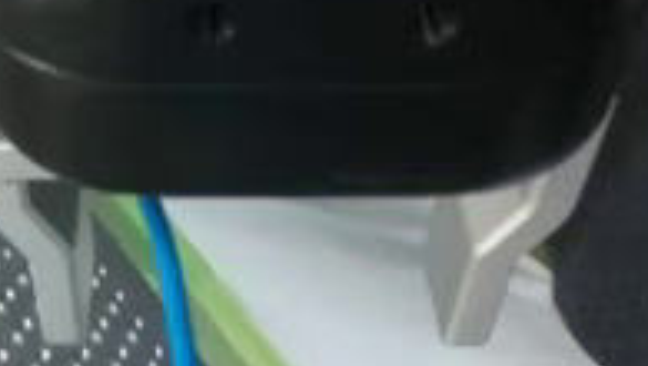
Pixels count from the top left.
**Of the two, the spot at pixel (x=127, y=271) and the spot at pixel (x=566, y=364), which is closest to the camera?**
the spot at pixel (x=127, y=271)

**Camera distance of the spot at pixel (x=277, y=297) (centimetres)?**
~55.0 cm

**Please report the distance between the lens and the spot at pixel (x=280, y=277). Give it in centimetres.**
~57.4 cm

**Please verify whether the lens is less than 30 cm from the spot at pixel (x=224, y=257). (yes/no)**
no

**How far does the spot at pixel (x=274, y=291) lie from the point of view of this shot (centimetres)?**
~55.7 cm

**What's the depth of the spot at pixel (x=260, y=277) in this frame (centimetres)?**
~56.1 cm

**what is distance between the spot at pixel (x=280, y=277) and the spot at pixel (x=566, y=364)
Give it in centimetres.**
~21.4 cm

